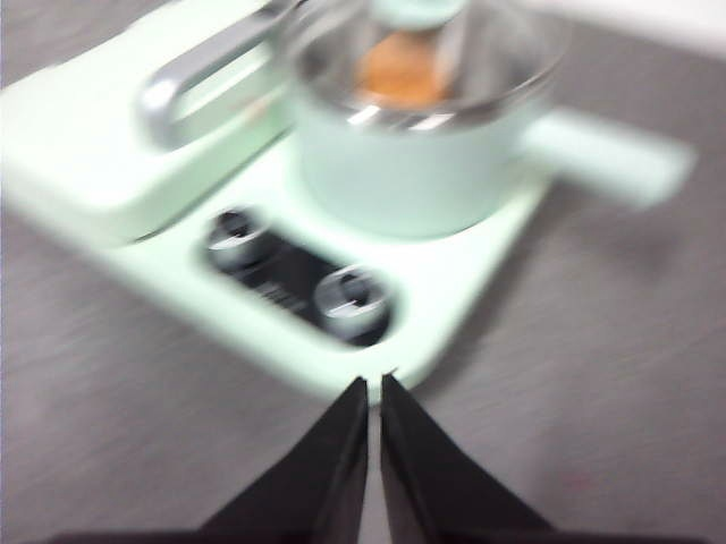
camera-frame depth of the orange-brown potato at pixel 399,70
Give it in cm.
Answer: 28.6 centimetres.
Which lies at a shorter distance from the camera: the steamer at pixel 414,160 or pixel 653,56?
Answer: The steamer at pixel 414,160.
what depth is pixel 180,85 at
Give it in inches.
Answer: 11.8 inches.
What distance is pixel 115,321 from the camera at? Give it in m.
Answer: 0.343 metres.
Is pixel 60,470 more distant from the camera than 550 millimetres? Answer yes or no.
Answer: No.
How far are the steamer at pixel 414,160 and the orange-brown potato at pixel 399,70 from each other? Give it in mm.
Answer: 57 millimetres.
